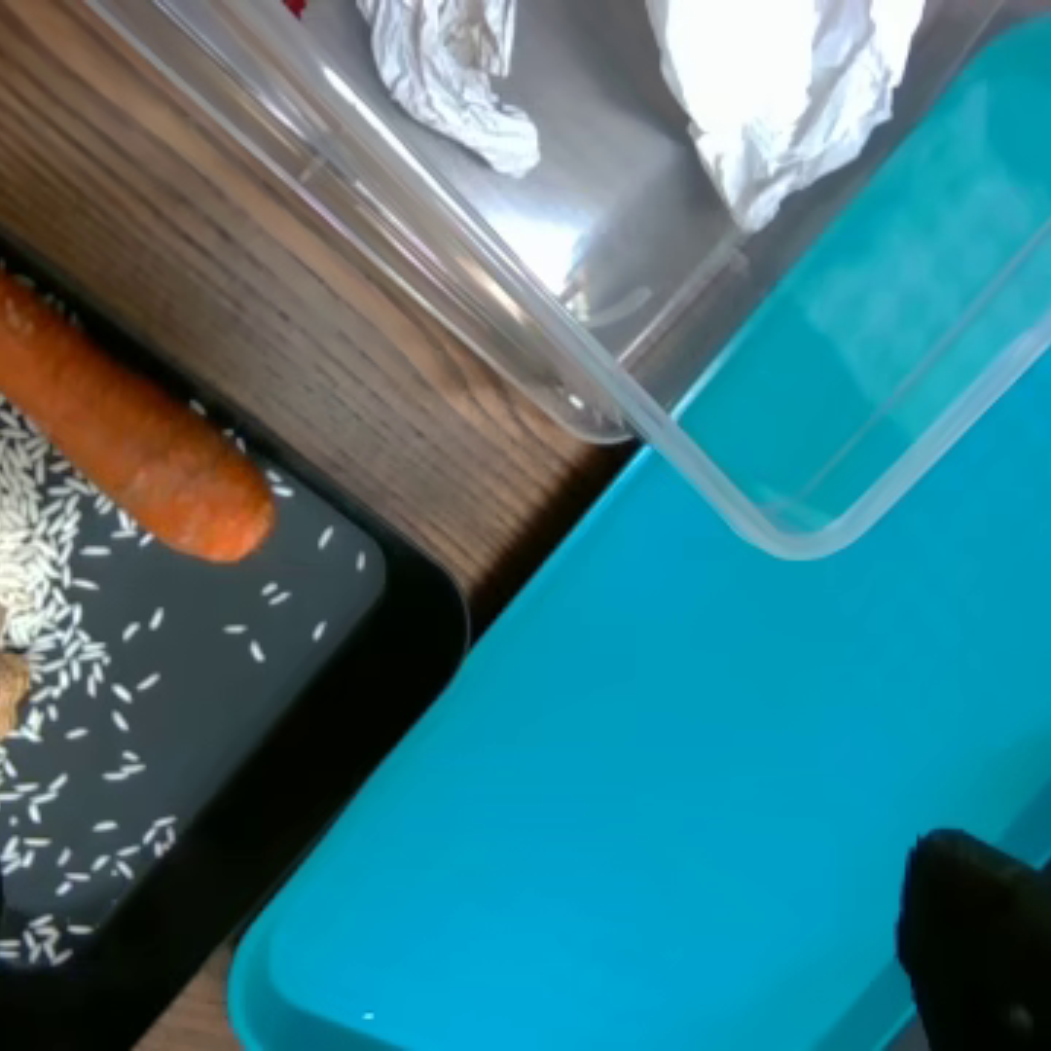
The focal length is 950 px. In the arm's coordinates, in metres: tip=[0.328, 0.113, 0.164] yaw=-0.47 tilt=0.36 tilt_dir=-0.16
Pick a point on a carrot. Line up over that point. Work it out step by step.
Carrot: at (135, 439)
Going straight down, the gripper lands at: (242, 476)
Offset right in the image: about -0.023 m
Offset up in the image: about 0.010 m
Image right, in the arm's axes = (cos(yaw), sin(yaw)) = (cos(-0.47), sin(-0.47)) = (0.892, -0.453)
Image up, in the arm's axes = (-sin(yaw), cos(yaw)) = (0.453, 0.892)
Move = offset right * image right + offset up * image up = -0.023 * (0.892, -0.453) + 0.010 * (0.453, 0.892) = (-0.016, 0.019) m
New position = tip + move = (0.328, 0.113) + (-0.016, 0.019) = (0.312, 0.132) m
Distance to move = sqrt((-0.016)^2 + 0.019^2) = 0.025 m
Lined up before the move (within 0.02 m)? 0.025 >= 0.02, so no
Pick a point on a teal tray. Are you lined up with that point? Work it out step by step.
Teal tray: at (602, 877)
Going straight down, the gripper lands at: (242, 476)
Offset right in the image: about 0.121 m
Offset up in the image: about -0.171 m
Image right, in the arm's axes = (cos(yaw), sin(yaw)) = (cos(-0.47), sin(-0.47)) = (0.892, -0.453)
Image up, in the arm's axes = (-sin(yaw), cos(yaw)) = (0.453, 0.892)
Move = offset right * image right + offset up * image up = 0.121 * (0.892, -0.453) + (-0.171) * (0.453, 0.892) = (0.030, -0.207) m
New position = tip + move = (0.328, 0.113) + (0.030, -0.207) = (0.358, -0.094) m
Distance to move = sqrt(0.030^2 + (-0.207)^2) = 0.209 m
Lined up (within 0.02 m)? 0.209 >= 0.02, so no
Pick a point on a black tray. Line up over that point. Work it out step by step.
Black tray: at (270, 775)
Going straight down, the gripper lands at: (242, 476)
Offset right in the image: about 0.005 m
Offset up in the image: about -0.098 m
Image right, in the arm's axes = (cos(yaw), sin(yaw)) = (cos(-0.47), sin(-0.47)) = (0.892, -0.453)
Image up, in the arm's axes = (-sin(yaw), cos(yaw)) = (0.453, 0.892)
Move = offset right * image right + offset up * image up = 0.005 * (0.892, -0.453) + (-0.098) * (0.453, 0.892) = (-0.040, -0.090) m
New position = tip + move = (0.328, 0.113) + (-0.040, -0.090) = (0.288, 0.023) m
Distance to move = sqrt((-0.040)^2 + (-0.090)^2) = 0.098 m
Lined up before the move (within 0.02 m)? 0.098 >= 0.02, so no
